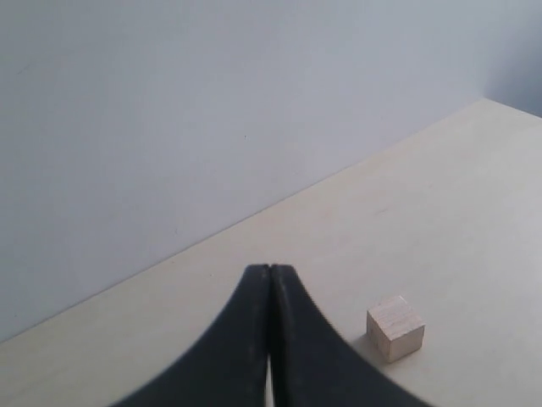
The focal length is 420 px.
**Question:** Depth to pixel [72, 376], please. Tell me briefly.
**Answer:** Approximately 55.6 centimetres.

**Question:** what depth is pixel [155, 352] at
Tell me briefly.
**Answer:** Approximately 57.1 centimetres.

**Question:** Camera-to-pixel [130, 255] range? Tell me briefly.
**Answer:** Pixel [130, 255] sits about 66.4 centimetres away.

